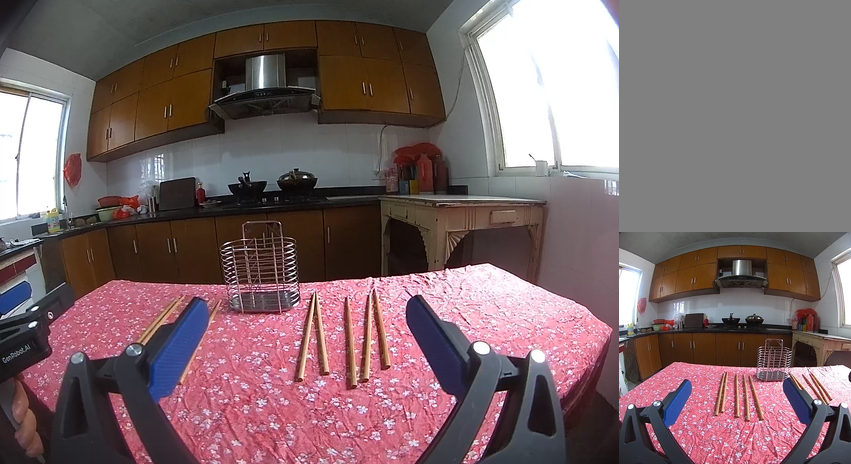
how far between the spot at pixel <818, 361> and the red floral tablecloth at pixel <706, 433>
I get 1.04 meters.
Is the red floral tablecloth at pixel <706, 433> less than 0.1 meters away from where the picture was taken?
No
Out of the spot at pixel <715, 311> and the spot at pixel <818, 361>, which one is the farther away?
the spot at pixel <715, 311>
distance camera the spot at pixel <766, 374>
The camera is 0.47 meters from the spot at pixel <766, 374>.
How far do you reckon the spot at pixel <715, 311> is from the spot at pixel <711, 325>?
0.29 meters
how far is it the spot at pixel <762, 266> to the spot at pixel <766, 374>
About 2.19 meters apart.
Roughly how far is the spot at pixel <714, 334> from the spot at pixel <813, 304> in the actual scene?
About 2.10 meters.
